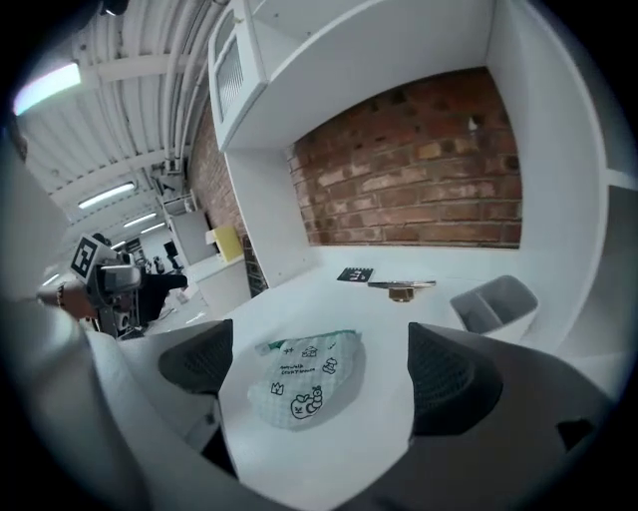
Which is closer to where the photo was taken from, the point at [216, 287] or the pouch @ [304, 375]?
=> The pouch @ [304, 375].
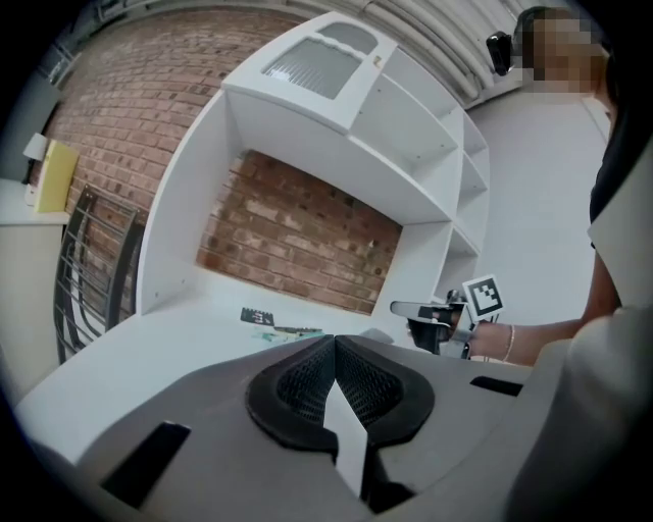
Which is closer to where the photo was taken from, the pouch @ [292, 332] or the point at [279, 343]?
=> The point at [279, 343].
